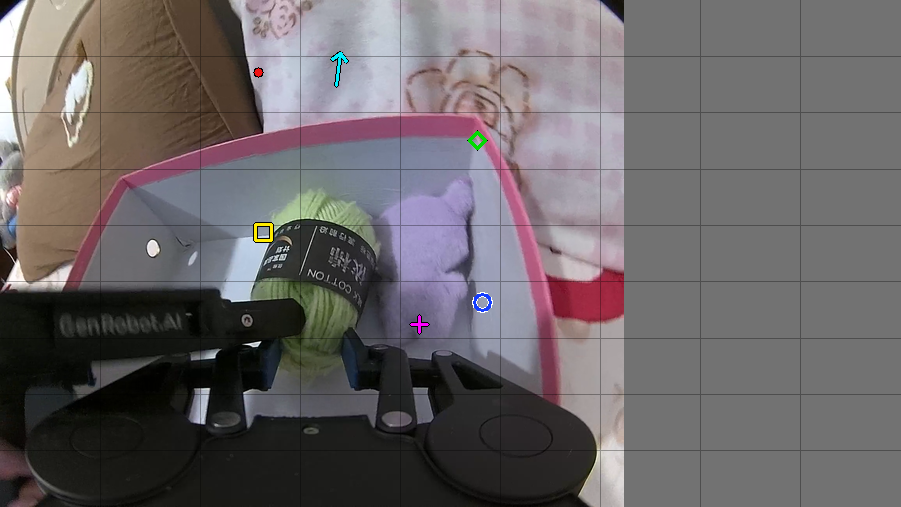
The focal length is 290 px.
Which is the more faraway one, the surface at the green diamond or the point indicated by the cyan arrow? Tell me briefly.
Looks like the point indicated by the cyan arrow.

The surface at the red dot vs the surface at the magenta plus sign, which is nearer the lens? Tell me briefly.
It's the surface at the magenta plus sign.

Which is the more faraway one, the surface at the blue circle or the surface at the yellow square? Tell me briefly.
The surface at the yellow square is further away.

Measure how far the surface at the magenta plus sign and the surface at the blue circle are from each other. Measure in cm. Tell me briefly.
4.2 cm

